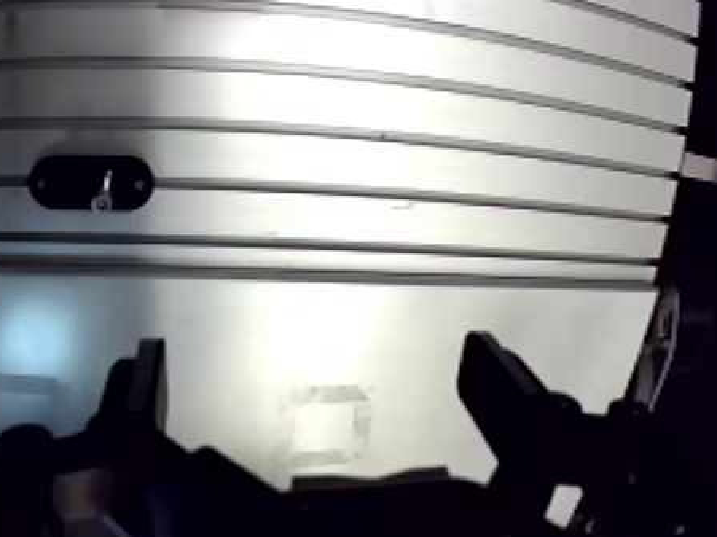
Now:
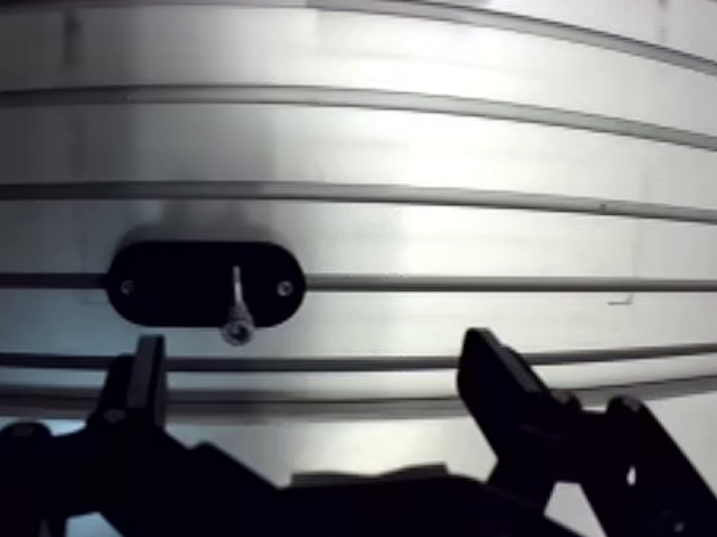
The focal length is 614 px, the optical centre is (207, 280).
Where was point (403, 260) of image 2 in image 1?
[227, 169]
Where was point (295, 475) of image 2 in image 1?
[157, 321]
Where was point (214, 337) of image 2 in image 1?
[99, 218]
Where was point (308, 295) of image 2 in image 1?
[155, 190]
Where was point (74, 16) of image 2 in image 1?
[13, 15]
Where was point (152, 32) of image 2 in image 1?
[61, 24]
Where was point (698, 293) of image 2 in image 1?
[482, 207]
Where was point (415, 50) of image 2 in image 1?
[229, 31]
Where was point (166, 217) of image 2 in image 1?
[67, 140]
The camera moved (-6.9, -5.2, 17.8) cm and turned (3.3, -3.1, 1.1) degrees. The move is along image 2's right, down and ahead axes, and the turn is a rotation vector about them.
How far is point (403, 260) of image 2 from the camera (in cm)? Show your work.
Match in image 1: (227, 169)
Lens distortion: too large to triangulate
Estimated depth ≈ 32.4 cm
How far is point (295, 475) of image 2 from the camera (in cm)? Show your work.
Match in image 1: (157, 321)
Lens distortion: too large to triangulate
Estimated depth ≈ 36.2 cm
